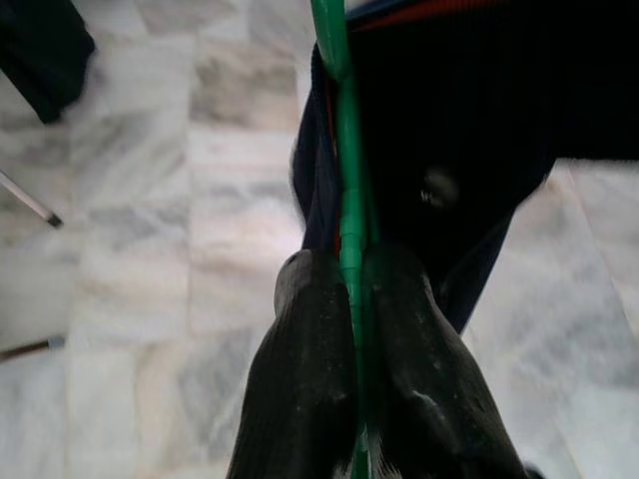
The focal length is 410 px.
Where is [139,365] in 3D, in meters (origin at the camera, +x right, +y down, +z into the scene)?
(-0.391, 0.265, 0.843)

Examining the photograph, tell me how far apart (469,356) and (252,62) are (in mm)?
1252

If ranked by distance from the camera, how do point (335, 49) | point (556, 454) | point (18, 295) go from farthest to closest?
point (18, 295)
point (556, 454)
point (335, 49)

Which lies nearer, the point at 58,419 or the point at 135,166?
the point at 58,419

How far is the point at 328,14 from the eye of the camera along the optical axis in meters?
0.080

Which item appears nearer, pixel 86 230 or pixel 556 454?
pixel 556 454

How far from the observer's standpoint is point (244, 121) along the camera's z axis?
1080mm

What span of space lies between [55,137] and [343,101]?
1.277m

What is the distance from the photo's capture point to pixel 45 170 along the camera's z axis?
41.51 inches

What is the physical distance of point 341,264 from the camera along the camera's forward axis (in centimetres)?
9.2

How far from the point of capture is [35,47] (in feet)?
2.838

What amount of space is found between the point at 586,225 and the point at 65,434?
121.5cm

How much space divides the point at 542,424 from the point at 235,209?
31.13 inches

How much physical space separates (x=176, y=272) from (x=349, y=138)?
89.1cm

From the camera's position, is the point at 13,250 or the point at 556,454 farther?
the point at 13,250

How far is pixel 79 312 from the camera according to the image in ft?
2.923

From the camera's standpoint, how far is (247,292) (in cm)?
88.7

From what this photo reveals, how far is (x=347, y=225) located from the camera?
0.098 metres

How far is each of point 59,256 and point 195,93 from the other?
0.556 m

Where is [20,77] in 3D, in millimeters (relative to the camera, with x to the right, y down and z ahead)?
(-668, -356, 879)

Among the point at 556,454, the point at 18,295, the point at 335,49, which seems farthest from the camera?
the point at 18,295

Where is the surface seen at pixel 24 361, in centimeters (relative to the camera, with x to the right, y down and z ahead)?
(-64.6, 26.2, 86.1)

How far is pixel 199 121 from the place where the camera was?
1091 mm
